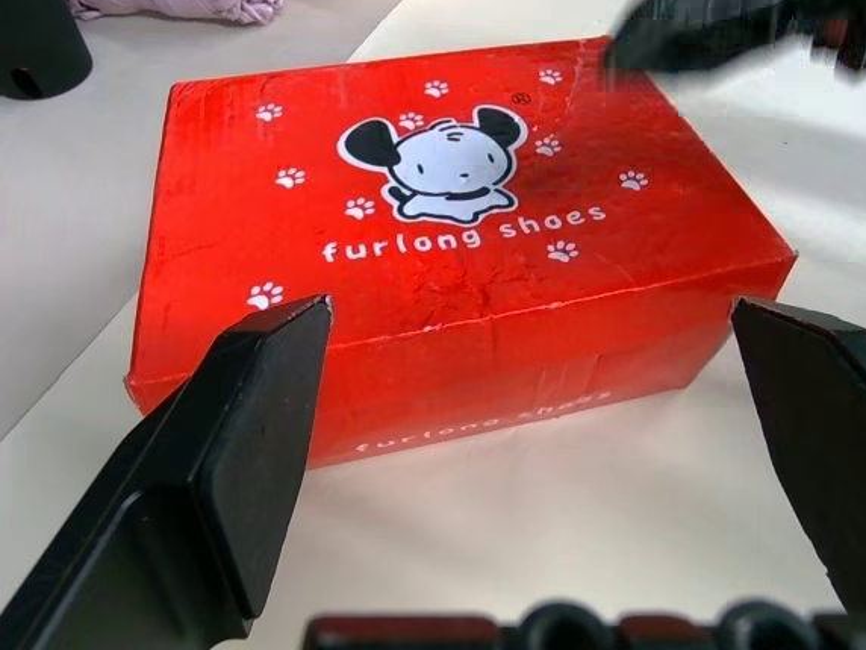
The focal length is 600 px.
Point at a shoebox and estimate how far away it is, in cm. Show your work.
Location: (530, 247)
Edge pixels: (142, 285), (764, 217)
Span in the image = sqrt((764 - 142)**2 + (285 - 217)**2) = 626 px
Physical span ~ 20.8 cm
Depth = focal length * physical span / span in the image = 600 * 20.8 / 626 = 19.9 cm
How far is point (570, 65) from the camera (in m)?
0.270
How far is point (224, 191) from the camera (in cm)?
21.1
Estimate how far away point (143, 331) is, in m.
0.171
